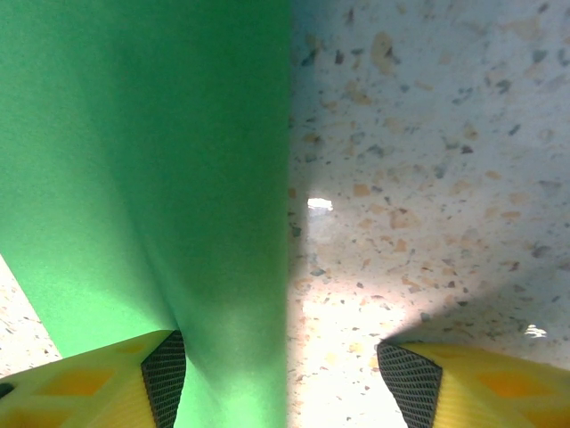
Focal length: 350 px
> Check whether the distance from the camera to pixel x=68, y=176 exceeds 10 centimetres. Write 1 for yes and 0 for no.
0
> Could you tell me how far apart pixel x=318, y=347 and pixel x=254, y=291 really are? Tell me briefly.
Somewhere around 2.6 centimetres.
> Between pixel x=107, y=82 and pixel x=160, y=221, how far is it? Tell me briefly.
roughly 3.0 centimetres
> Find the depth of pixel x=160, y=221. Tell me briefly.
Close to 7.8 centimetres.
